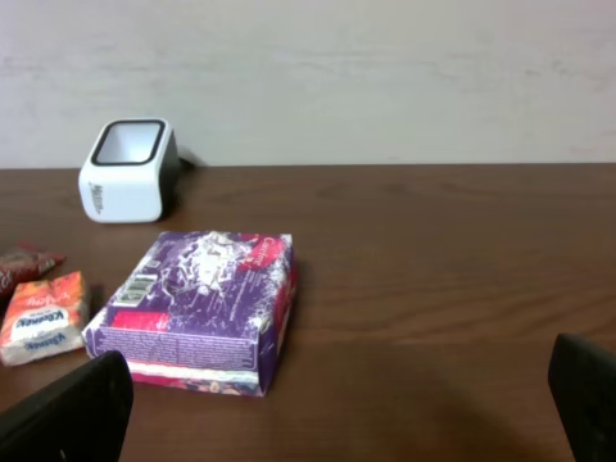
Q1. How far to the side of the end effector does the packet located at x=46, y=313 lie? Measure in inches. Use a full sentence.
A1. The sideways correction needed to align the end effector with the packet located at x=46, y=313 is 8.2 in to the left.

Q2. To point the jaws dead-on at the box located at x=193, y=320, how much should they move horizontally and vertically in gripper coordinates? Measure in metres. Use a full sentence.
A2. It's 0.087 m to the left and 0.089 m down in the gripper's frame.

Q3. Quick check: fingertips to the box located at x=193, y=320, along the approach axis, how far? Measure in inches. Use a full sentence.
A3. In the gripper's forward direction, the gap from the tips to the box located at x=193, y=320 measures 5.5 in.

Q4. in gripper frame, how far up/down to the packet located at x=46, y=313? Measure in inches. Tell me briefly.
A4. Shift 4.3 in down.

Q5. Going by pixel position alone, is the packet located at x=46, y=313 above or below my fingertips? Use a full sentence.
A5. In the photo, the packet located at x=46, y=313 is above the fingertips.

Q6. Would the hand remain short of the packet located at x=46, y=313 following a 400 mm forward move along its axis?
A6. no

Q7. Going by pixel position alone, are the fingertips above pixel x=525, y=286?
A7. No.

